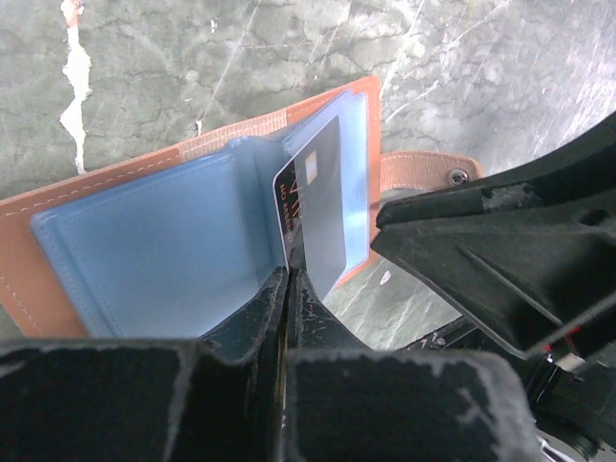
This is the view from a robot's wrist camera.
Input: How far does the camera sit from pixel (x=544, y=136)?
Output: 34.6 cm
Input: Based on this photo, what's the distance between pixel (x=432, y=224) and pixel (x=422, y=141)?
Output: 8.0 cm
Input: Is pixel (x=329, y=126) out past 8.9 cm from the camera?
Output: yes
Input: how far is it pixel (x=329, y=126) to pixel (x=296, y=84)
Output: 2.2 cm
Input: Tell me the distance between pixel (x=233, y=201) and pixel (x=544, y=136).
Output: 34.2 cm
